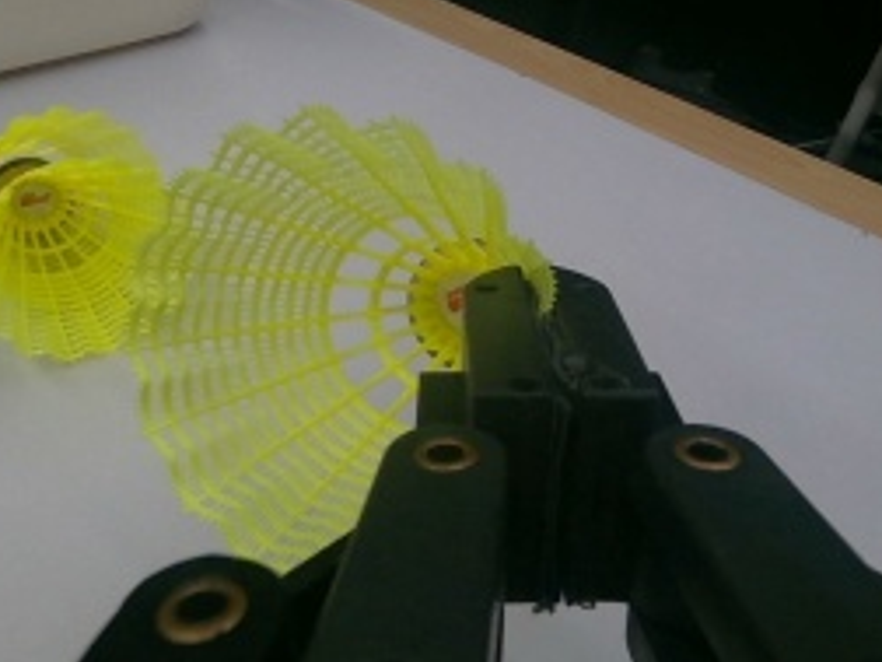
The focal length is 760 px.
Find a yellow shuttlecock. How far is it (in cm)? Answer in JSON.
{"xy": [61, 180], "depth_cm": 24.7}
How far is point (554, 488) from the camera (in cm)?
8.1
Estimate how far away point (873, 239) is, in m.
0.351
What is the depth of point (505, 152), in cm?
36.6
